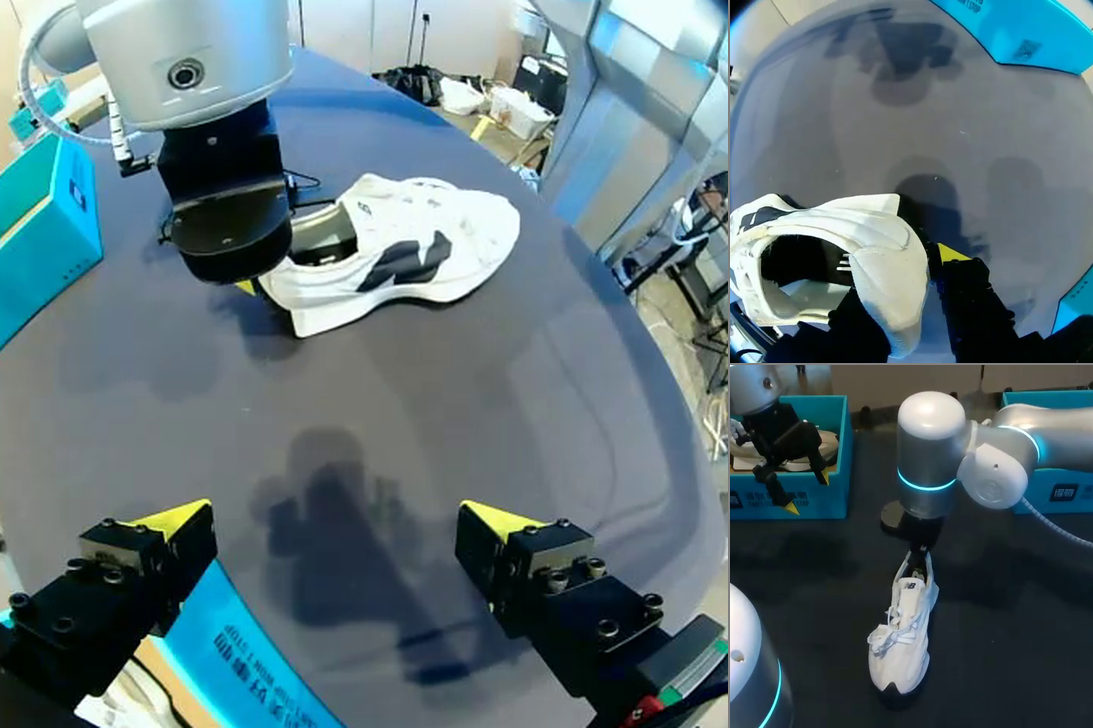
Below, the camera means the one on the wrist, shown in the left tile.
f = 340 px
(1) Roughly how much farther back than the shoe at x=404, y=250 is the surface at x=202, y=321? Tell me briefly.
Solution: 6.1cm more distance.
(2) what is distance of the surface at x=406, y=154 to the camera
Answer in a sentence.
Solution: I'd estimate 46.8cm.
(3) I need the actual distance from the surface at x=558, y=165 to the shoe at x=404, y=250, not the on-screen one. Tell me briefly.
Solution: About 73.2cm.
